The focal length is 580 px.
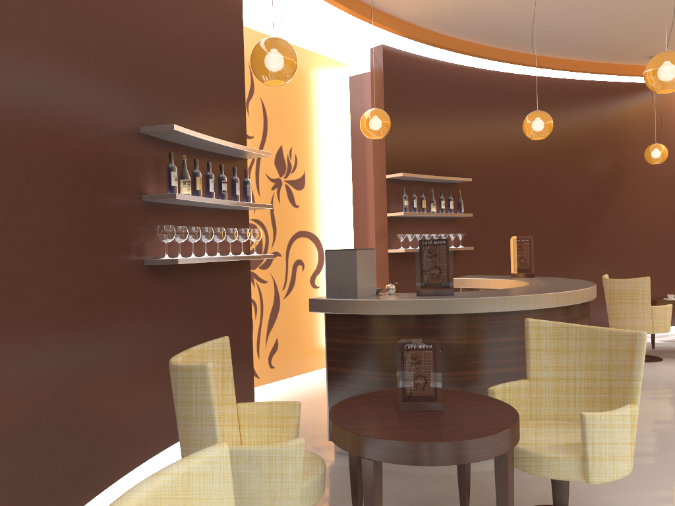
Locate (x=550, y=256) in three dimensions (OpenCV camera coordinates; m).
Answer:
(3.05, 0.05, 8.36)

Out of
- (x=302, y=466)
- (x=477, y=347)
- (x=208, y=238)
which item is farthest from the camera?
(x=208, y=238)

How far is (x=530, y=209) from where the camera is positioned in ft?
27.0

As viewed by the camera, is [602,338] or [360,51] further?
[360,51]

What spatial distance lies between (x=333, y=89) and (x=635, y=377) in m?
5.42

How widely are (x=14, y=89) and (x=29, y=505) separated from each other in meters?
1.90

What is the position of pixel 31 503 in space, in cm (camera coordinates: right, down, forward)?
(-142, 116, 271)

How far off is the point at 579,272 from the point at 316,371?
4.27 metres

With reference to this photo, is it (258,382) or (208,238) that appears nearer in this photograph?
(208,238)

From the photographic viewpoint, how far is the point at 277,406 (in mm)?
2963

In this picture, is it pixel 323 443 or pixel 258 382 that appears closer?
pixel 323 443

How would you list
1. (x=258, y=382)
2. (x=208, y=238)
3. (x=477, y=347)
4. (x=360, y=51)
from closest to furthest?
(x=477, y=347) < (x=208, y=238) < (x=258, y=382) < (x=360, y=51)

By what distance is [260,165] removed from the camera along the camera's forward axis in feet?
20.6

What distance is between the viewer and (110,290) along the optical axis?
136 inches

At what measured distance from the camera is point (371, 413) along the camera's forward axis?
2.71m

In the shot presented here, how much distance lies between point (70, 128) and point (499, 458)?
2686 millimetres

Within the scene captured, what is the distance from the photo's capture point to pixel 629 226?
8.76 meters

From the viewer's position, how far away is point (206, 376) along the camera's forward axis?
228cm

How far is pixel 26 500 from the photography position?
267 cm

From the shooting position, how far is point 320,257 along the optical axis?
7.04m

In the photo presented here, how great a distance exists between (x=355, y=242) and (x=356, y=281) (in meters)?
4.04

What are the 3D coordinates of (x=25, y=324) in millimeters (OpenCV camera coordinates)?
(-1440, 330, 2696)

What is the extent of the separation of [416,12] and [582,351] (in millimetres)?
4539
